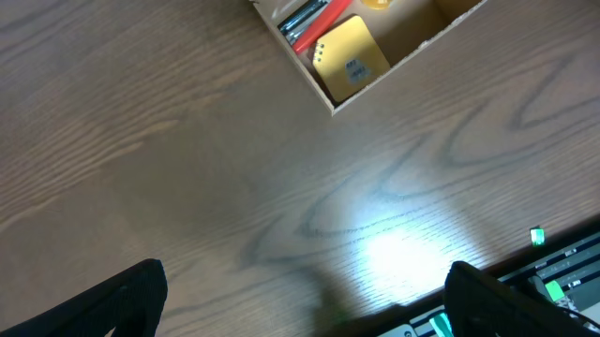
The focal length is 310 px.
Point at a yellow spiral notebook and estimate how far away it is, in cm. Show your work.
Position in the image: (351, 64)
Edges: (330, 31), (364, 86)
Size in the image = √((364 − 330)² + (86 − 31)²) = 65 px
Real size ≈ 8.0 cm
Distance from the camera = focal length × real size ÷ size in the image = 310 × 8.0 ÷ 65 = 38.2 cm
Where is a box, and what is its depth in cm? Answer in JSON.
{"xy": [407, 26], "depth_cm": 37.9}
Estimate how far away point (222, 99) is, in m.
0.410
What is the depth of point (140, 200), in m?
0.438
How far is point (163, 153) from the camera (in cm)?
42.6
